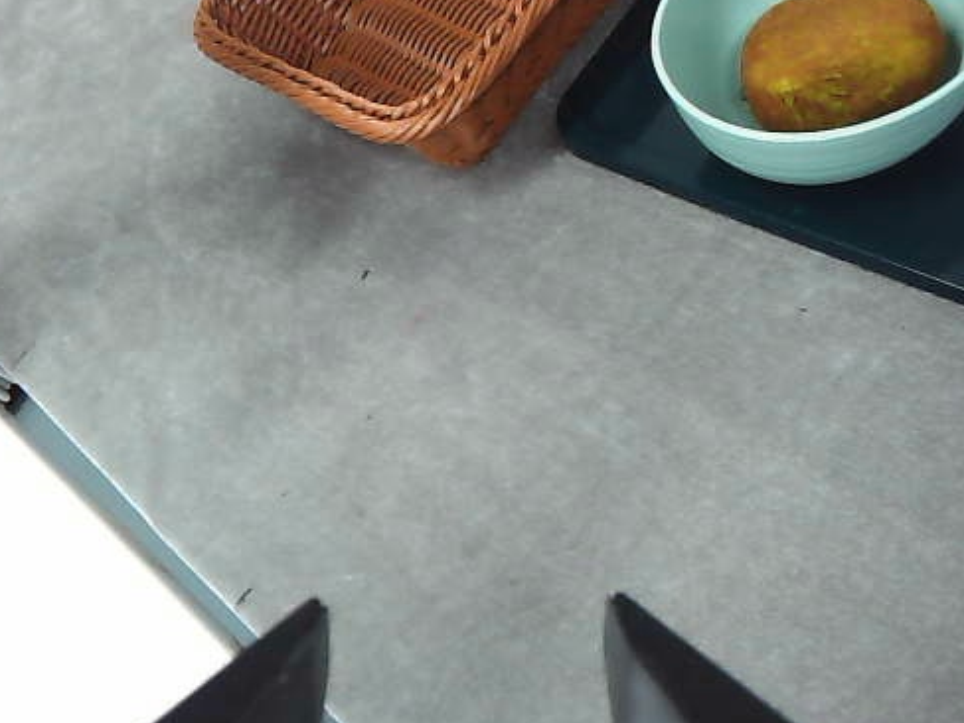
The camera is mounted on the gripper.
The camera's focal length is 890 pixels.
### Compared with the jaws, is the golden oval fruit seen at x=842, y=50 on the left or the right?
right

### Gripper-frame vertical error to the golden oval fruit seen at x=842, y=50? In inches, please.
up: 3.0

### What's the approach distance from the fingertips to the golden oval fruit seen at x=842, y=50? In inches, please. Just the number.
9.4

